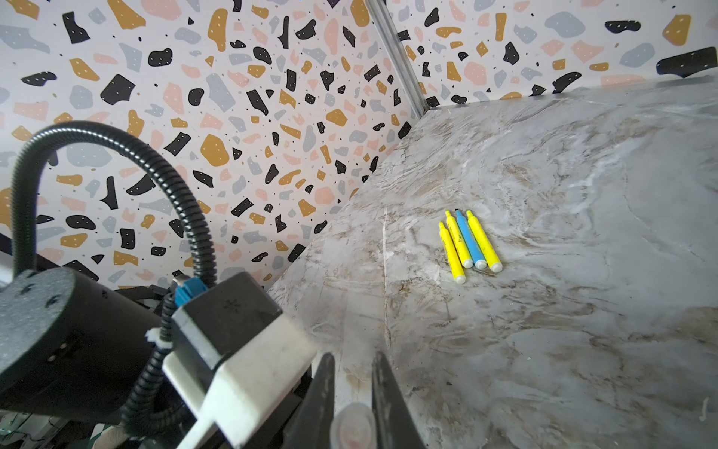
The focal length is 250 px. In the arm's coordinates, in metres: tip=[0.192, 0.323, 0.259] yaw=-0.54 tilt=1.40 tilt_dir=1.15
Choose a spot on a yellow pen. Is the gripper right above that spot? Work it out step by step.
Yellow pen: pixel (492, 259)
Going straight down, the gripper lands at: (350, 366)
Error right in the picture ≈ 0.077 m
Error up in the picture ≈ 0.196 m
Picture right, in the arm's axes = (cos(yaw), sin(yaw)) = (cos(-0.54), sin(-0.54)) = (0.858, -0.514)
Picture up, in the arm's axes = (-sin(yaw), cos(yaw)) = (0.514, 0.858)
Move = error right · picture right + error up · picture up = 0.077 · (0.858, -0.514) + 0.196 · (0.514, 0.858) = (0.167, 0.129) m
New position = tip + move = (0.192, 0.323) + (0.167, 0.129) = (0.359, 0.452) m
Length of the move = √(0.167² + 0.129²) = 0.211 m
Lined up (within 0.02 m)? 0.211 ≥ 0.02, so no
